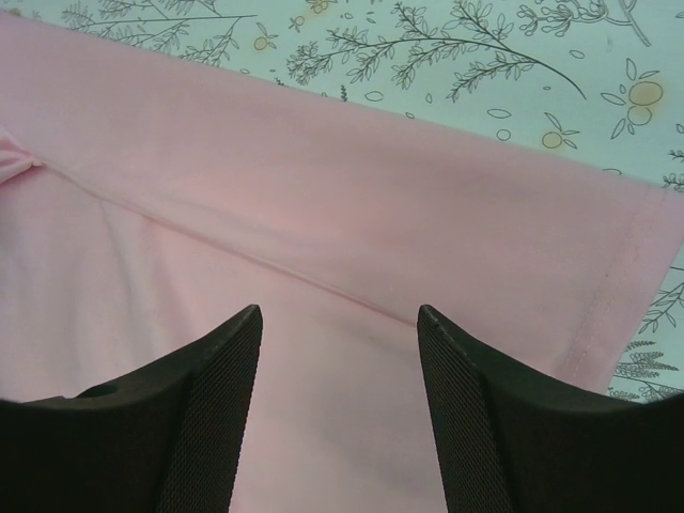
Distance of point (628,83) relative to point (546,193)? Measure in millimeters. Estimated: 60mm.
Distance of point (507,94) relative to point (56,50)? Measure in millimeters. Estimated: 325mm.
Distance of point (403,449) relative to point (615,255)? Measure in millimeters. Estimated: 142mm.
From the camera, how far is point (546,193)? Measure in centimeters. Somewhere near 20.1cm.
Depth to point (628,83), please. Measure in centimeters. About 19.0cm from the camera.
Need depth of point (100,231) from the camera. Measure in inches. Maybe 11.6in.
